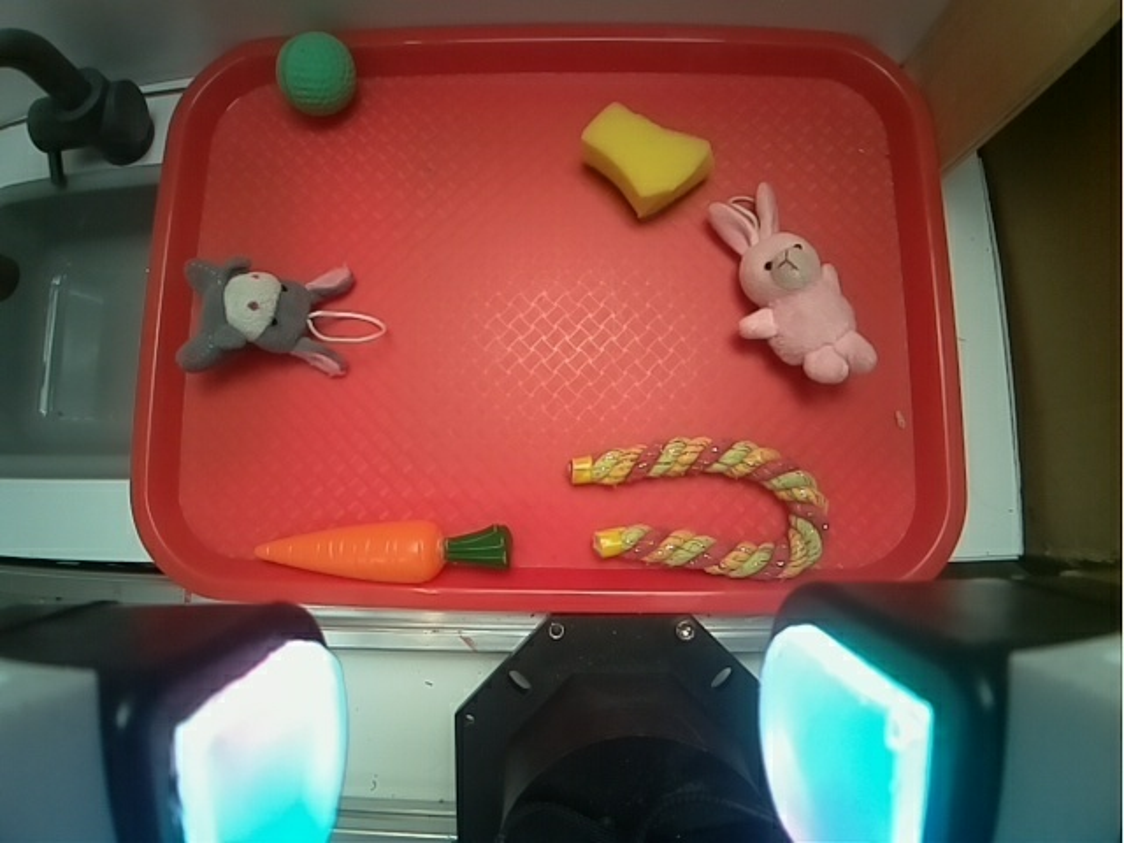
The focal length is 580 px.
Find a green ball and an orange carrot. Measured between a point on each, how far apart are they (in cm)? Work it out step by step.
Green ball: at (318, 74), depth ≈ 30.4 cm
Orange carrot: at (373, 550), depth ≈ 28.5 cm
Gap in the image plane ≈ 25.6 cm
Depth gap = 30.4 - 28.5 = 1.9 cm
Straight-line distance = √(gap in the image plane² + depth gap²) = √(25.6² + 1.9²) = 25.7 cm
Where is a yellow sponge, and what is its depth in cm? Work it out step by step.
Position in the image: (645, 158)
Edges: (604, 109), (686, 194)
Size in pixels = √((686 - 604)² + (194 - 109)²) = 118 px
Actual size ≈ 6.2 cm
Depth = focal length × actual size / size in pixels = 580 × 6.2 / 118 = 30.5 cm
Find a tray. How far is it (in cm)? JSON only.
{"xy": [529, 108], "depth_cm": 32.5}
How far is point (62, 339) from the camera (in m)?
0.323
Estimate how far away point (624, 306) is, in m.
0.312
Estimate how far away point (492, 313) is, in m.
0.313
